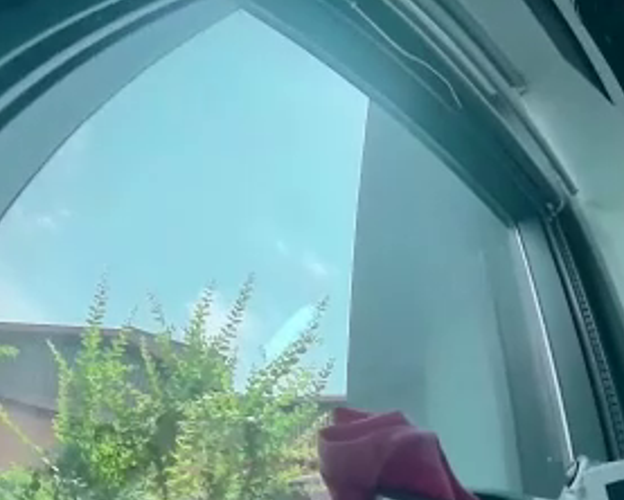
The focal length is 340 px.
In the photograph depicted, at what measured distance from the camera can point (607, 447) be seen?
11.77 inches

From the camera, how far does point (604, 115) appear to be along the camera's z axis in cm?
69.7

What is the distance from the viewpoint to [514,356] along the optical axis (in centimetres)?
52.9

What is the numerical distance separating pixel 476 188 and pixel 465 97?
8.28 inches

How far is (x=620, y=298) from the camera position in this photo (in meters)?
0.456

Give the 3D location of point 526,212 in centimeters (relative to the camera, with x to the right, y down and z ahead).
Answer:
(44.6, -10.8, 66.2)

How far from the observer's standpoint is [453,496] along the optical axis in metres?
0.144

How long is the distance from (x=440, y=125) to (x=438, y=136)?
0.092 ft

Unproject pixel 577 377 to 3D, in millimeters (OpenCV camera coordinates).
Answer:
(407, 175, 393)

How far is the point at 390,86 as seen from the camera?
565mm

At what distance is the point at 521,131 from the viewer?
586 millimetres

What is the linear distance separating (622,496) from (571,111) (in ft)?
3.546

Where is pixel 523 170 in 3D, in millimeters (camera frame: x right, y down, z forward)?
(391, -181, 601)

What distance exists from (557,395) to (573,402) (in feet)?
0.110

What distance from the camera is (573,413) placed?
36.8cm

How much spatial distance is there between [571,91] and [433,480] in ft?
3.812

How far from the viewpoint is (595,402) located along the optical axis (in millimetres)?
351

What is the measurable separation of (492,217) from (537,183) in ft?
0.430
